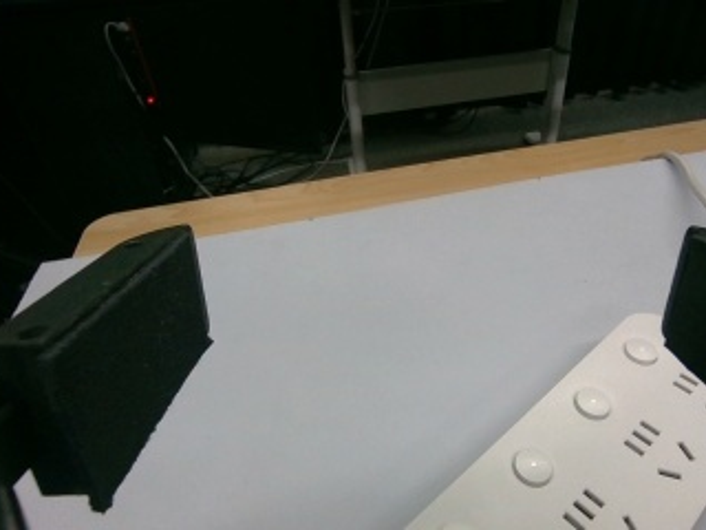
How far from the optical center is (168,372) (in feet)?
0.254

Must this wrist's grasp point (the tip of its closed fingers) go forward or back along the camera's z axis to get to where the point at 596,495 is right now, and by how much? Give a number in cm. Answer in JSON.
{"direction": "forward", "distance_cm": 5.7}

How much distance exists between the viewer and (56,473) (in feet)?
0.198

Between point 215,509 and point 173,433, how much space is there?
50mm

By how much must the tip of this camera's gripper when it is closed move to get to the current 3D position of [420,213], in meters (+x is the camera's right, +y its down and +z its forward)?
(0.035, -0.045, 0.283)

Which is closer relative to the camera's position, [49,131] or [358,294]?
[358,294]

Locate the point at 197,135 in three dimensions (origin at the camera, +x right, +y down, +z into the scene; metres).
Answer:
(-0.655, -0.549, 2.105)

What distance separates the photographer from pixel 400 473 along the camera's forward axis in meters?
0.217

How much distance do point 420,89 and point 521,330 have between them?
1.747 meters

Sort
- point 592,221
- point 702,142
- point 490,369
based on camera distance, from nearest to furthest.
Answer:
1. point 490,369
2. point 592,221
3. point 702,142

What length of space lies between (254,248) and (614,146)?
0.389m

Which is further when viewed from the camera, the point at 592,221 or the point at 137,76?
the point at 137,76

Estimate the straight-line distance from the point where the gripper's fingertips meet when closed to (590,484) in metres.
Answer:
0.121

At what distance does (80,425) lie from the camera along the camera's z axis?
0.194 ft

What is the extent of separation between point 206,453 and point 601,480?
17.7cm

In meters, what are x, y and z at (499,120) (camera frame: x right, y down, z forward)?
(0.733, -0.722, 2.328)

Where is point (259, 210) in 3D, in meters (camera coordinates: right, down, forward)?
(-0.086, -0.051, 0.459)

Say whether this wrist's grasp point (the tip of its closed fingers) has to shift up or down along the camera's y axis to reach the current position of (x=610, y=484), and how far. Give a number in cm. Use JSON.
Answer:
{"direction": "down", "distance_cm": 8.0}

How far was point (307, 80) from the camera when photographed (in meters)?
1.934

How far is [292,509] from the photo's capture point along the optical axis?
0.211 meters

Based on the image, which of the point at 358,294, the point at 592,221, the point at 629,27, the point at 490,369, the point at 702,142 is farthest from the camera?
the point at 629,27

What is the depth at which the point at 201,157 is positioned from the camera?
86.62 inches

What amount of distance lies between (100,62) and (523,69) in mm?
1443

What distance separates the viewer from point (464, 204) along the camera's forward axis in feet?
1.303

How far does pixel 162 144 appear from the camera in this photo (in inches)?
72.36

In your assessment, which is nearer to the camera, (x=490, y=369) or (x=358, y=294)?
(x=490, y=369)

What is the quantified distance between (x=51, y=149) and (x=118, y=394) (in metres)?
1.442
